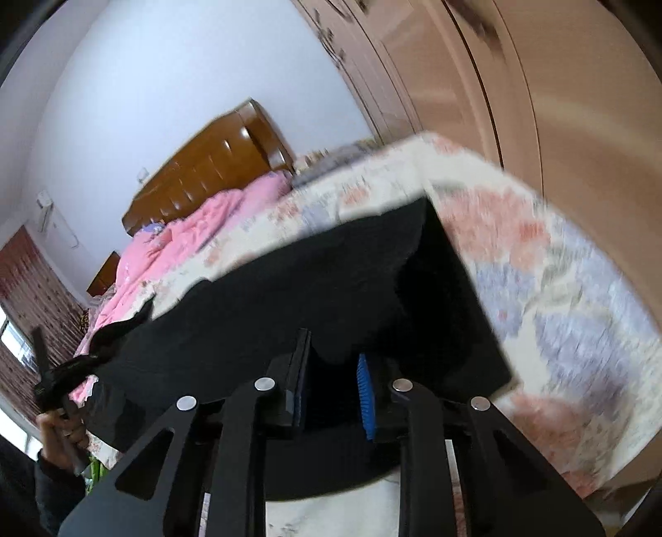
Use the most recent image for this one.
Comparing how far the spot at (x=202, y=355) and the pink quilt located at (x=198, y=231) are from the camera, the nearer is the spot at (x=202, y=355).
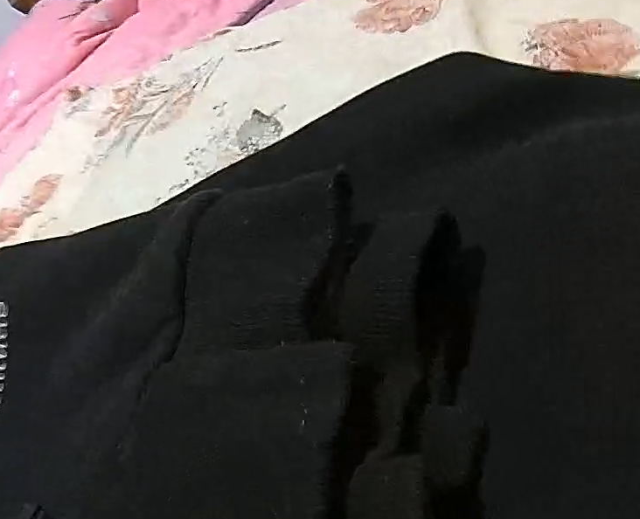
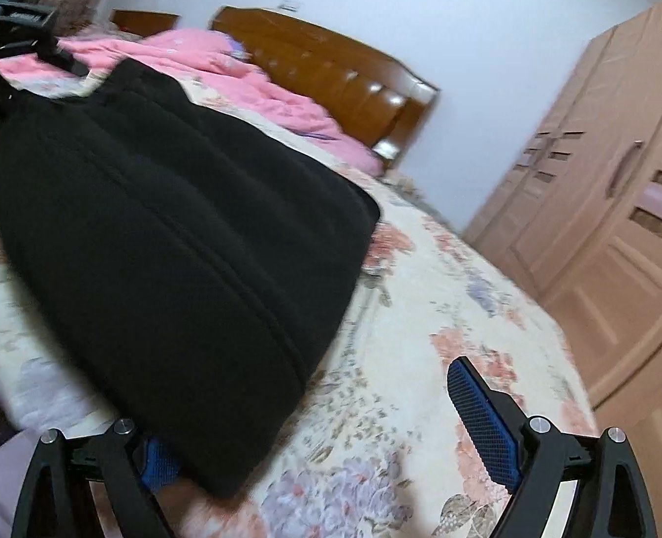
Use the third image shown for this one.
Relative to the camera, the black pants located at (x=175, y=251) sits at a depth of 0.099 m.
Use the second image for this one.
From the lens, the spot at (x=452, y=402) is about 0.129 m away.
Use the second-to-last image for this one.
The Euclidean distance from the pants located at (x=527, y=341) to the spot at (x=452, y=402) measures 0.025 m.
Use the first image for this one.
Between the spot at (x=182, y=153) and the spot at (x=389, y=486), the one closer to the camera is the spot at (x=389, y=486).
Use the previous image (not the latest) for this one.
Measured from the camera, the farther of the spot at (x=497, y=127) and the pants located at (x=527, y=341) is the spot at (x=497, y=127).
